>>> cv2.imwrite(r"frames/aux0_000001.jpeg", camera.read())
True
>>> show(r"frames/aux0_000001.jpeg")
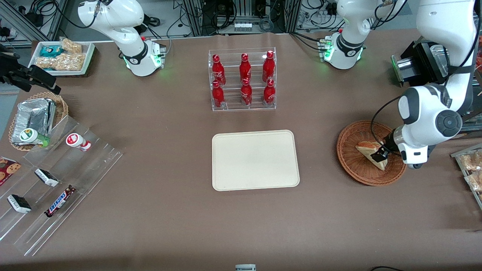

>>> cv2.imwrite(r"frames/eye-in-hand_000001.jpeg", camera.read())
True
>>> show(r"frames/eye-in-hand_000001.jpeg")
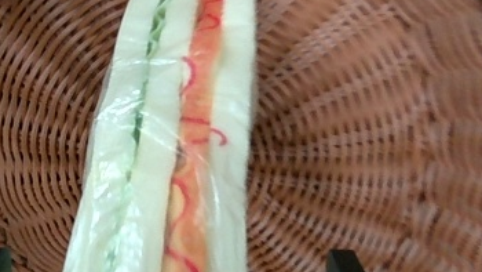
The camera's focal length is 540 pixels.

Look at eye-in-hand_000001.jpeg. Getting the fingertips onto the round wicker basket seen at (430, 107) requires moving 10.9 cm right, 3.0 cm up and 7.9 cm forward.
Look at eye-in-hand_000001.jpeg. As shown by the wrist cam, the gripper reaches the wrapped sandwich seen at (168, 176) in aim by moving up.
